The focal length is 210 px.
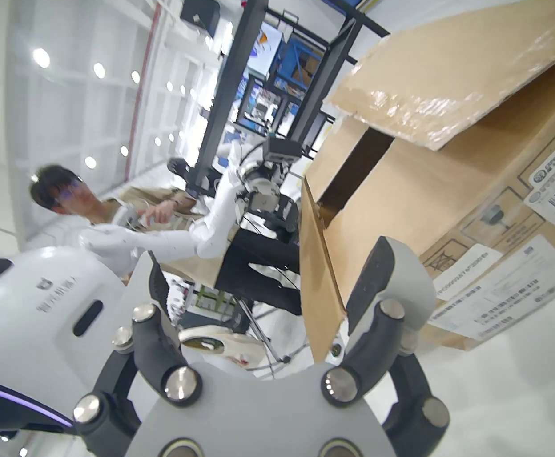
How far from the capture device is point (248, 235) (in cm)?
100.6

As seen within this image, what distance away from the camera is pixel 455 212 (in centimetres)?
12.7

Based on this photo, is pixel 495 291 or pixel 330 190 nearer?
pixel 495 291

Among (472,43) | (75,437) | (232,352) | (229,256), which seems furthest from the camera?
(232,352)

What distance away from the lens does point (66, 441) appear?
10.78 inches

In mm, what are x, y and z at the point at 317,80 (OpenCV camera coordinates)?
(182, -688, 987)

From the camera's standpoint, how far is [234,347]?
1.47 meters

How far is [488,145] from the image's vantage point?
0.399 feet

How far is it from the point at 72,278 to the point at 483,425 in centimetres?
55.6

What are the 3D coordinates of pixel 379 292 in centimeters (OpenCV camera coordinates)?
(3.8, 2.5, 8.2)

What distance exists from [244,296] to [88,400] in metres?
1.00

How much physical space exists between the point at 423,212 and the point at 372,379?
12.5cm

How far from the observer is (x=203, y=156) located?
2.701 ft

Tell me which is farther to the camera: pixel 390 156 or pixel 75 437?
pixel 75 437

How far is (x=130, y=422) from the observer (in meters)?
0.06

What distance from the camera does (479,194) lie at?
11.8 cm

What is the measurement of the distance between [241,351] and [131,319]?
5.446 feet

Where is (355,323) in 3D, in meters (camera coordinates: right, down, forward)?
(0.031, 0.039, 0.087)

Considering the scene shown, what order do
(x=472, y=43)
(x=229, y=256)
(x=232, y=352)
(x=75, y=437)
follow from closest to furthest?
(x=472, y=43), (x=75, y=437), (x=229, y=256), (x=232, y=352)

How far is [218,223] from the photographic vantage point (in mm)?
623

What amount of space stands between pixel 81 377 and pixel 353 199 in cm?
44.1

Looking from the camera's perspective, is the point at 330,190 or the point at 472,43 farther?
the point at 330,190

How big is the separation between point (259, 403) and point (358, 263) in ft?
0.51
